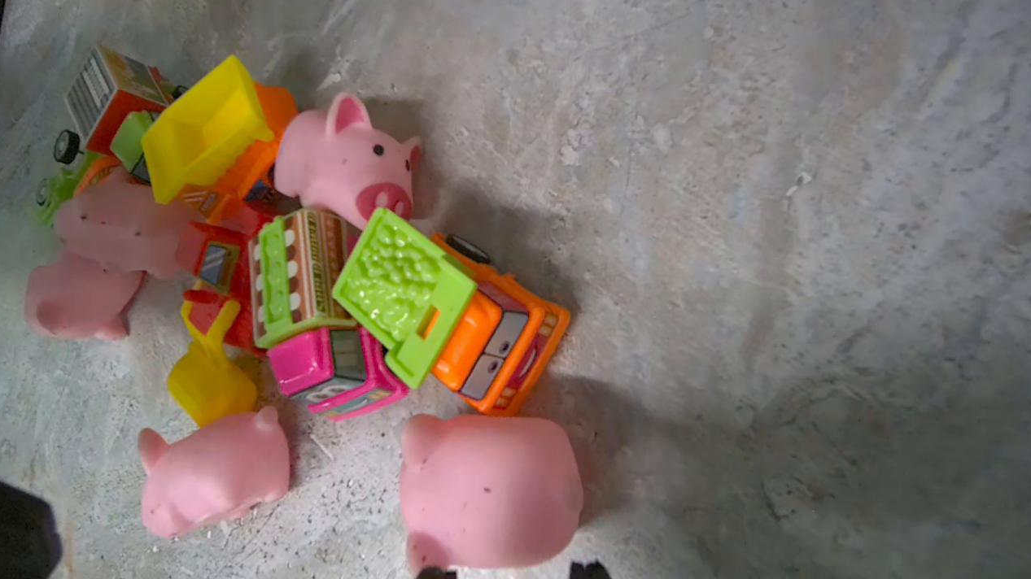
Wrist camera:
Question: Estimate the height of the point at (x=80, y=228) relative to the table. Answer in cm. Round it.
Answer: 3 cm

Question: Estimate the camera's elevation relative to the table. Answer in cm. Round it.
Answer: 13 cm

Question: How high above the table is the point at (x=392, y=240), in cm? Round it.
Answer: 3 cm

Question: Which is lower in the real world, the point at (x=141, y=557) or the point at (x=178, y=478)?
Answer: the point at (x=141, y=557)

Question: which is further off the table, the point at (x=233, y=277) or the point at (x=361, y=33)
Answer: the point at (x=233, y=277)

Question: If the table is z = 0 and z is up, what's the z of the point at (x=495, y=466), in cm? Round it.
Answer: 3 cm

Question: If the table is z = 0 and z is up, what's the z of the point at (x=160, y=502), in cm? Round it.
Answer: 3 cm

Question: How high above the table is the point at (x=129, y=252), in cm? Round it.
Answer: 2 cm

